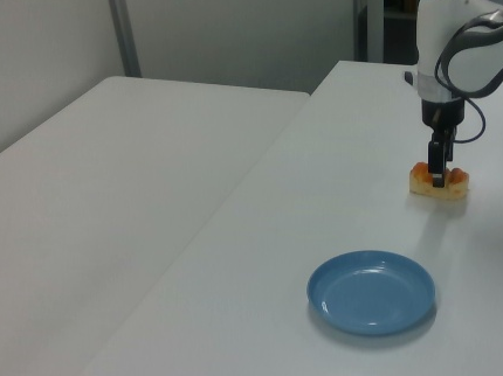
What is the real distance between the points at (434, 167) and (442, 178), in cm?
3.9
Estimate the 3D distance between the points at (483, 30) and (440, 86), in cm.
15.1
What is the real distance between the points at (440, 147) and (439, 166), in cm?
4.6
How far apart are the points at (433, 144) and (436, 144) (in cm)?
0.6
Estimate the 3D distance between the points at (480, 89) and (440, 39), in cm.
13.0
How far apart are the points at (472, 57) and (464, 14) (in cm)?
11.9
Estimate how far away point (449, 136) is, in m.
1.277
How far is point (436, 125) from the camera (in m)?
1.251
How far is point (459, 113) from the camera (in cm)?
124.0
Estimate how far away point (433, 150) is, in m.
1.247
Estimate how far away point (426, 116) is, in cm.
125.6
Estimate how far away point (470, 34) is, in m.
1.058
